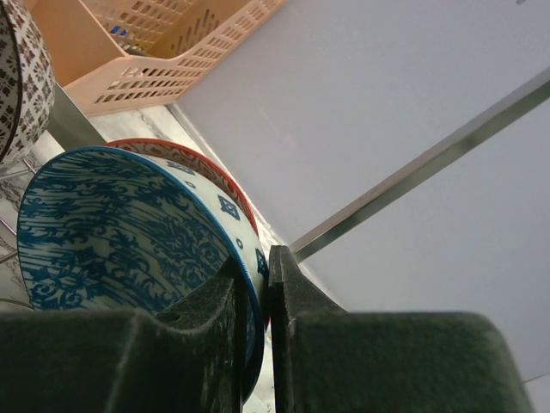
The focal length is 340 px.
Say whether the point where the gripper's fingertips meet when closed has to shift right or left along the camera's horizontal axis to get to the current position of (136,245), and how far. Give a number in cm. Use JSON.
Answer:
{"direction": "left", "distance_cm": 6.5}

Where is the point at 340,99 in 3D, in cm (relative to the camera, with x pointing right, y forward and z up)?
(10.1, 53.2, 17.1)

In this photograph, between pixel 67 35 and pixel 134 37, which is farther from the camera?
pixel 134 37

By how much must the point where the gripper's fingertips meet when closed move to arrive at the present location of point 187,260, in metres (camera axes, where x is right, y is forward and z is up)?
(-0.038, 0.023, -0.008)

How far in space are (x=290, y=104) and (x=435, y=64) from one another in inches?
8.83

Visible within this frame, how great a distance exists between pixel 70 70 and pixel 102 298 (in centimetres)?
23.2

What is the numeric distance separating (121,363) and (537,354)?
85.6 cm

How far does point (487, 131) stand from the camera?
19.3 cm

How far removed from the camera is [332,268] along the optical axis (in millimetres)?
635

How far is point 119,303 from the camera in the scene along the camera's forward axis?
178 mm

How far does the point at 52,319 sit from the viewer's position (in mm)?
35

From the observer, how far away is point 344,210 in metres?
0.230

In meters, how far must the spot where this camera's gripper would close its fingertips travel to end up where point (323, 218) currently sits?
0.462

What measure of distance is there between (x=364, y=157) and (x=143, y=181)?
1.510ft

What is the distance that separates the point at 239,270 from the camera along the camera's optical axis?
0.108 m

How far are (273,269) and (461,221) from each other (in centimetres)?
56.7

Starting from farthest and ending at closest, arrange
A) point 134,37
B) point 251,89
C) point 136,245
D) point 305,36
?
point 251,89
point 305,36
point 134,37
point 136,245

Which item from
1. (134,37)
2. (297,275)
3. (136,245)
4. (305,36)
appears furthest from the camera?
(305,36)

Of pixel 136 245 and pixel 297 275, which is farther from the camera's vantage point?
pixel 136 245

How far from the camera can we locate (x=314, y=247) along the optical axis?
22.9cm

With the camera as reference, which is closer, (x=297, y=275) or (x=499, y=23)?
(x=297, y=275)

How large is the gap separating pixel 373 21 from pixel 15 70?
491 mm

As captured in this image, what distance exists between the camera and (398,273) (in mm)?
625

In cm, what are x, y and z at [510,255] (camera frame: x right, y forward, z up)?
(41.2, 58.9, -8.3)

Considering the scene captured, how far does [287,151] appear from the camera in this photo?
56.9 centimetres

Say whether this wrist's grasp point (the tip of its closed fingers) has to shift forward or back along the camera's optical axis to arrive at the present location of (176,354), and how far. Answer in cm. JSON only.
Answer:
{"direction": "back", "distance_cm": 10.6}

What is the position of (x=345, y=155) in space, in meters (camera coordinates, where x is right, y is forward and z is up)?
(0.113, 0.561, 0.087)
